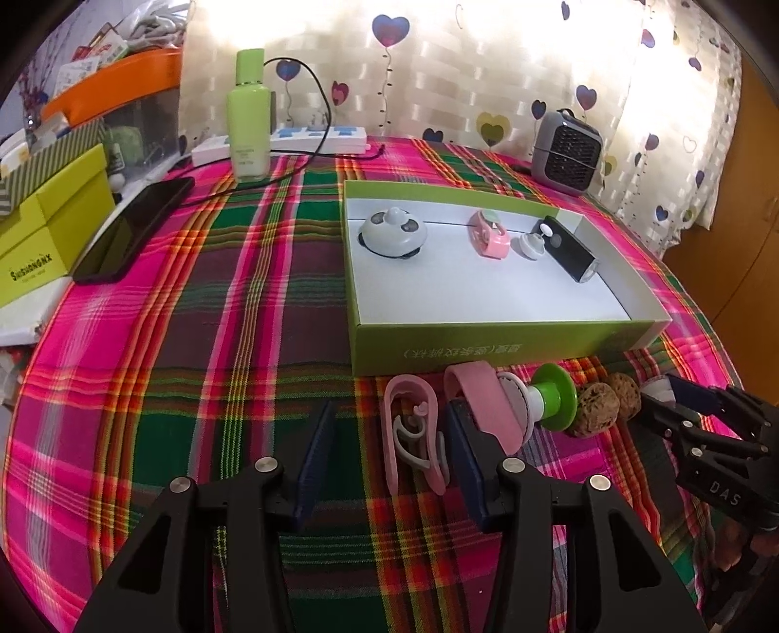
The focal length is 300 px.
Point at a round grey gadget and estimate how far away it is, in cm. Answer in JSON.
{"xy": [391, 234], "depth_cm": 19.2}
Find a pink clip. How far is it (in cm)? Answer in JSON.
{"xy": [413, 434], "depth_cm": 11.6}
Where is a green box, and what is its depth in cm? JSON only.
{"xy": [486, 348], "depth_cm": 13.4}
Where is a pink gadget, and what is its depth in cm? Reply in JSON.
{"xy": [489, 234], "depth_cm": 20.3}
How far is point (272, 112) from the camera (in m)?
0.31
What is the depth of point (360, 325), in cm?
11.1
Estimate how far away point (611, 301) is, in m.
0.21
